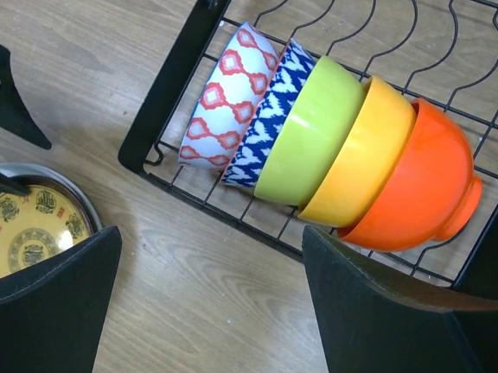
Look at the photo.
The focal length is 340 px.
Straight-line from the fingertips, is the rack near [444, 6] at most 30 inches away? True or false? True.
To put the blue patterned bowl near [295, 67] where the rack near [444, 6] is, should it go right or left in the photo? Right.
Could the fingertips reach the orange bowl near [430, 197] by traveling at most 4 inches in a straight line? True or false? False.
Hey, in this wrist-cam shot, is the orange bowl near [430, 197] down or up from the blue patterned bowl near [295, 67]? Down.
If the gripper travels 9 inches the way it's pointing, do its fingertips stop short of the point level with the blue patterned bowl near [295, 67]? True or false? False.
